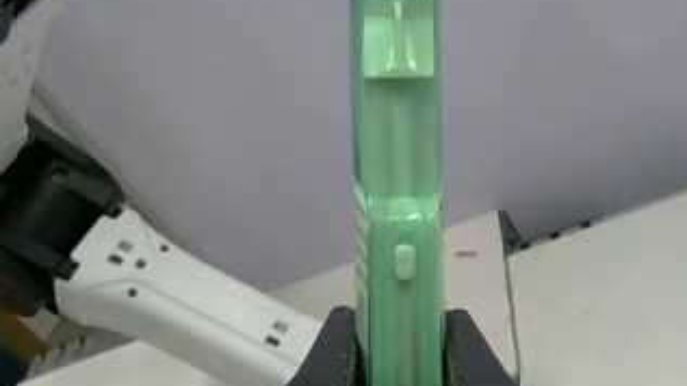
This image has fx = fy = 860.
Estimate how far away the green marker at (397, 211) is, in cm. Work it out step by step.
Physical span ≈ 1.1 cm
Opposite edges: (358, 212), (441, 210)
Span in the image = √((441 - 358)² + (212 - 210)²) = 83 px
Distance from the camera = focal length × physical span / span in the image = 860 × 1.1 / 83 = 11.4 cm
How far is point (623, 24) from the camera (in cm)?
67.3
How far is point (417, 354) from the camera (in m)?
0.12
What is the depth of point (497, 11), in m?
0.67
